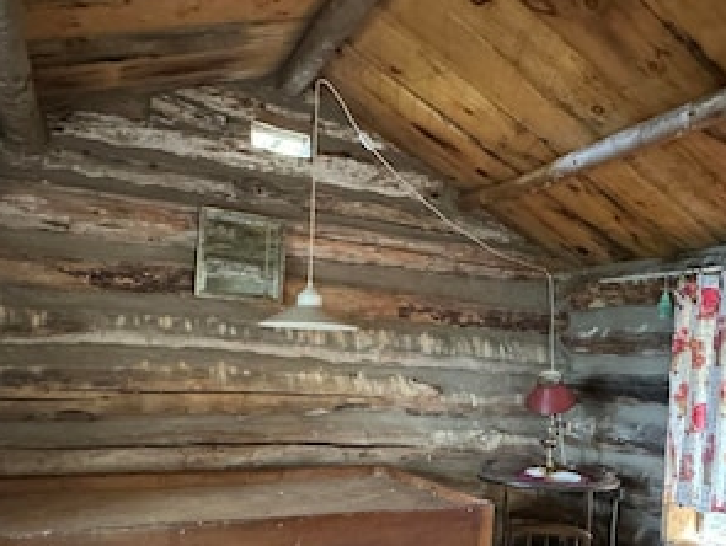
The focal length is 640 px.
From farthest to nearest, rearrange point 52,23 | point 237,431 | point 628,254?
point 628,254 > point 237,431 > point 52,23

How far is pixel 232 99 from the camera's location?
335cm

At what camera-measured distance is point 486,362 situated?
378cm

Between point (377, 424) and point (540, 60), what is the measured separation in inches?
75.1

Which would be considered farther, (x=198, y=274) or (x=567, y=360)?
(x=567, y=360)

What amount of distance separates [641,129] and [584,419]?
196cm

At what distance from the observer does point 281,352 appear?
127 inches

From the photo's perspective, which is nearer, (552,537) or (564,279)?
(552,537)

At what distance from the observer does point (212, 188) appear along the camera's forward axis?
10.6 ft

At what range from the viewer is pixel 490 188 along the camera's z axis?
356 centimetres

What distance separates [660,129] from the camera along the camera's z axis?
8.27 ft

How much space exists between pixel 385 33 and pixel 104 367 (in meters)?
1.87

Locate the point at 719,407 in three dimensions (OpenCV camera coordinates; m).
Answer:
(1.78, 0.68, 3.06)

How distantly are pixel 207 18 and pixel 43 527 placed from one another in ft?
6.19

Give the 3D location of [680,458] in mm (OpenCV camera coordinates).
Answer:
(1661, 981, 3166)

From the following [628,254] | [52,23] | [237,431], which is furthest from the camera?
[628,254]

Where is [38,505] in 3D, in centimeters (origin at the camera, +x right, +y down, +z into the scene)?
(-122, 89, 233)

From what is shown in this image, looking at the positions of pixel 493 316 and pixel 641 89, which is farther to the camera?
pixel 493 316

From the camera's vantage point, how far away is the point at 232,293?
3145 mm

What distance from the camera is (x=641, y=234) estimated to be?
11.2 ft

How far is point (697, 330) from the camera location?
3186 mm

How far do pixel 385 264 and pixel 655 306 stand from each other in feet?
4.99

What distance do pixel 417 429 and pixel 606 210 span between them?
1.52 metres
